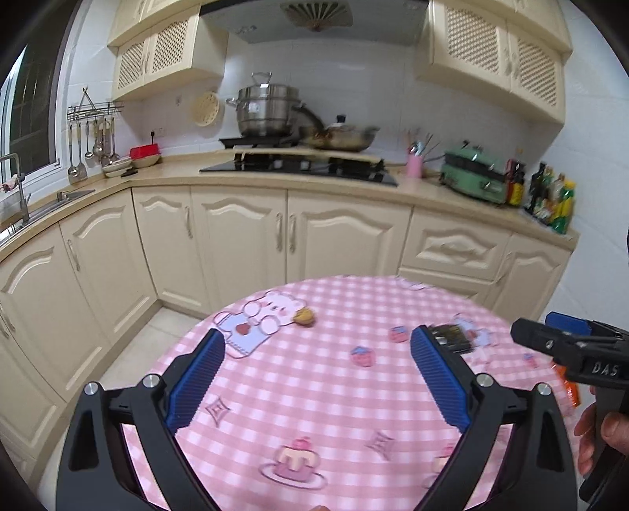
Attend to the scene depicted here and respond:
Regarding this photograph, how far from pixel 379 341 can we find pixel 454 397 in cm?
23.5

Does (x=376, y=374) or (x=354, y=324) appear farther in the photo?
(x=354, y=324)

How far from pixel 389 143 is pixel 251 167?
0.714 m

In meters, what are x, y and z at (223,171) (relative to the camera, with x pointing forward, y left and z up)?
(0.825, 0.356, 0.351)

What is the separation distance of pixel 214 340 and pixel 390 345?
0.797 ft

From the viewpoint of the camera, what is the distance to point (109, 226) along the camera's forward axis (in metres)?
0.784

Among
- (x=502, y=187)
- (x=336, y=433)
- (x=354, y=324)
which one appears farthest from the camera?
(x=502, y=187)

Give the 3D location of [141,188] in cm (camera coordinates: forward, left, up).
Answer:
(86.0, 80.7, 34.5)

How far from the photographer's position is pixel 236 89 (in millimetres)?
1077

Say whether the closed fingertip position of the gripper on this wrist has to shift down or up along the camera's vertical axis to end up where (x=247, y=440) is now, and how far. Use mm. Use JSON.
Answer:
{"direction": "down", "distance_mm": 125}

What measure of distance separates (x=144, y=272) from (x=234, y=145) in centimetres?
82.0

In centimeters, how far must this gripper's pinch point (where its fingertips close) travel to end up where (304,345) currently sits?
16.4

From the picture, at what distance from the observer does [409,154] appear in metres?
0.991

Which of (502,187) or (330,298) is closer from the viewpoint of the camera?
(330,298)

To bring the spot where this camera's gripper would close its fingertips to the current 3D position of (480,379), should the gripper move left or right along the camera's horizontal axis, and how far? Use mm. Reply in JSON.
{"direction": "right", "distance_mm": 59}

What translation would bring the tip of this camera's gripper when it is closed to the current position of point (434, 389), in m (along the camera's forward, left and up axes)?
(-0.051, -0.048, -0.016)

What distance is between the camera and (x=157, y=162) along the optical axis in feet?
4.434

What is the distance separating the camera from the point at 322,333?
11.81 inches

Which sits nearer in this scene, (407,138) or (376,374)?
(376,374)

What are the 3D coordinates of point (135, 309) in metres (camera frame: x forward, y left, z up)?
(1.020, 0.977, -0.249)

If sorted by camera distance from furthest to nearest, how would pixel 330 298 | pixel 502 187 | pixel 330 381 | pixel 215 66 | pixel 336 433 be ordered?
pixel 215 66 > pixel 502 187 > pixel 330 298 > pixel 330 381 > pixel 336 433

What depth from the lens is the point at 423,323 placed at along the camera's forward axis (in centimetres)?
32.1

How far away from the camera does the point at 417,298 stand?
1.218 ft

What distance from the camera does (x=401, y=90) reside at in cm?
94.8

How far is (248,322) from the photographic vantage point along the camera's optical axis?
1.004 ft

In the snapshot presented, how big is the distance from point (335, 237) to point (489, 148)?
3.448ft

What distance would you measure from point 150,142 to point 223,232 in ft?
4.030
